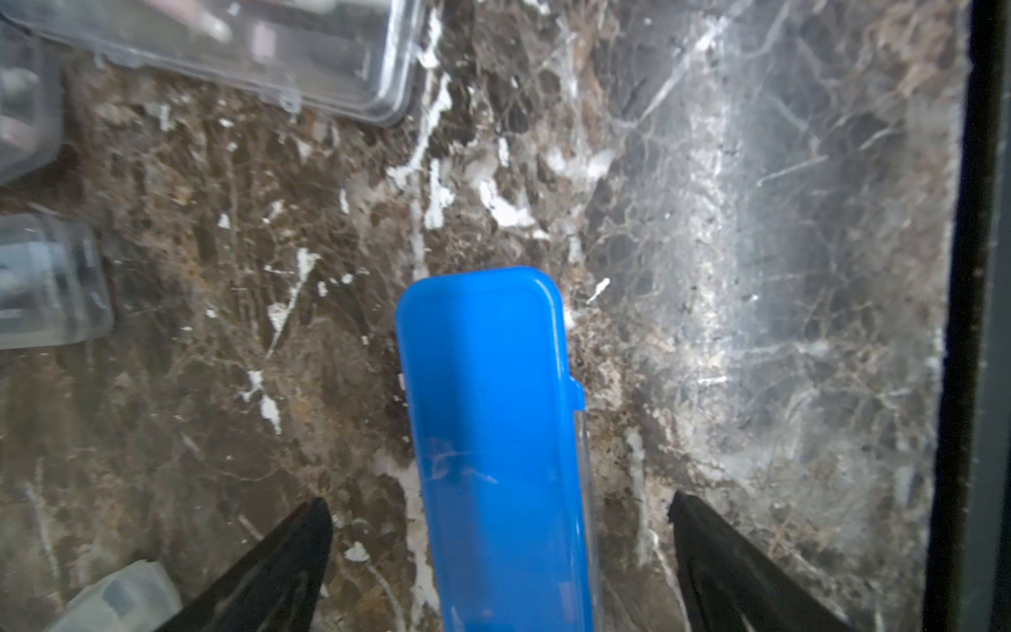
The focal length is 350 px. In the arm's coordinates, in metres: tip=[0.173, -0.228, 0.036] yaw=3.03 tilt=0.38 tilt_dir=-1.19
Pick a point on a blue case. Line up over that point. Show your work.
Blue case: at (492, 437)
Spot straight below the gripper: (506, 496)
Gap right in the picture ≈ -0.004 m
Gap up in the picture ≈ 0.017 m
Picture right, in the arm's axes = (cos(yaw), sin(yaw)) = (cos(3.03), sin(3.03)) = (-0.994, 0.111)
Picture up, in the arm's axes = (-sin(yaw), cos(yaw)) = (-0.111, -0.994)
Move = gap right * picture right + gap up * picture up = -0.004 * (-0.994, 0.111) + 0.017 * (-0.111, -0.994) = (0.002, -0.017) m
New position = tip + move = (0.173, -0.228) + (0.002, -0.017) = (0.175, -0.245) m
Length of the move = sqrt(0.002^2 + (-0.017)^2) = 0.017 m
Lined up to begin with (within 0.02 m)? 0.017 < 0.02, so yes
